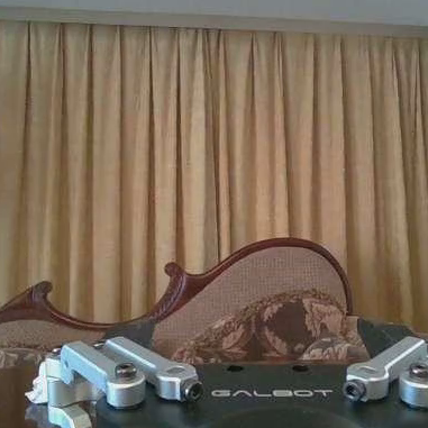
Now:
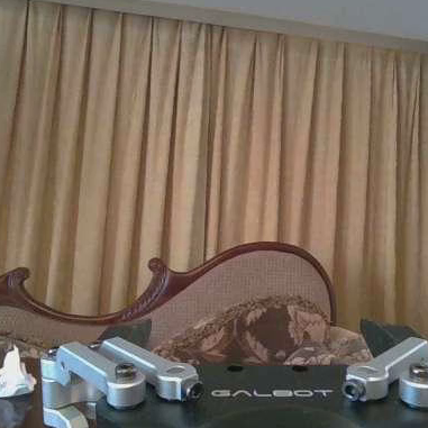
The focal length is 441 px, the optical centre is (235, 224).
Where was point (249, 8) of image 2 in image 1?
[243, 10]
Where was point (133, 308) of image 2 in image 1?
[153, 312]
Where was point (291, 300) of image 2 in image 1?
[306, 293]
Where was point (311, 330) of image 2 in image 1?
[328, 322]
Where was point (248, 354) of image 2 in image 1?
[268, 349]
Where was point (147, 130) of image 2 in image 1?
[153, 138]
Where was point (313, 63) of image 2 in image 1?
[311, 57]
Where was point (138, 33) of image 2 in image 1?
[137, 43]
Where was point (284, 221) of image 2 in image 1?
[295, 217]
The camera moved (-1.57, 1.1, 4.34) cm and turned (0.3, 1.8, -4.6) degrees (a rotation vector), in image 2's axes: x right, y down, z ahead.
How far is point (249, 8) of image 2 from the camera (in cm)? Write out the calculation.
Same point in image 1: (243, 10)
Lens distortion: small
With the camera's turn undone = (243, 10) rotated by (-0.3, -1.8, 4.6) degrees = (246, 14)
Parallax in y = 14 - 8 = 6 px, too small to triangulate
Depth ≈ 228.0 cm
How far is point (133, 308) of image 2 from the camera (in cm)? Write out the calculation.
Same point in image 1: (153, 312)
Lens distortion: small
With the camera's turn undone = (153, 312) rotated by (-0.3, -1.8, 4.6) degrees = (132, 308)
Parallax in x = 132 - 133 = -1 px, too small to triangulate
Depth ≈ 186.8 cm
